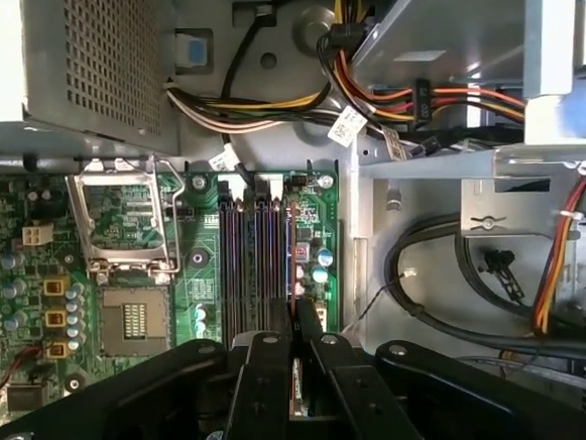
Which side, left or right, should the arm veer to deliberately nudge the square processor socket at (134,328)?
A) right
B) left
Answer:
B) left
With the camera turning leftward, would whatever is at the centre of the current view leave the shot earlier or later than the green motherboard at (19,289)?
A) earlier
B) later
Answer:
A) earlier
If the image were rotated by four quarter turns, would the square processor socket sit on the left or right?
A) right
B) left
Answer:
B) left
